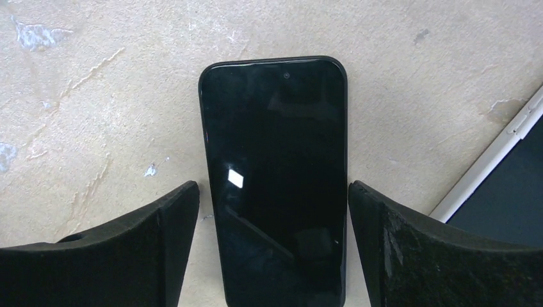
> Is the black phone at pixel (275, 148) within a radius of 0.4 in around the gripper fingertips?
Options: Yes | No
No
